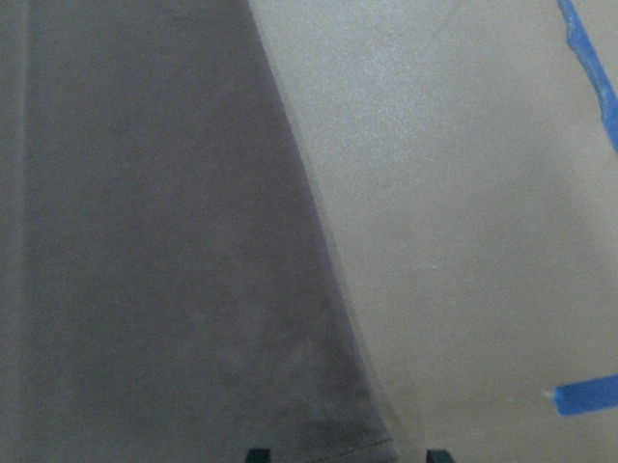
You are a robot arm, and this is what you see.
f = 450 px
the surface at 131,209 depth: 19.8 cm
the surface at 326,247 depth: 18.3 cm
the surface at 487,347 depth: 16.5 cm
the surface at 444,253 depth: 17.7 cm
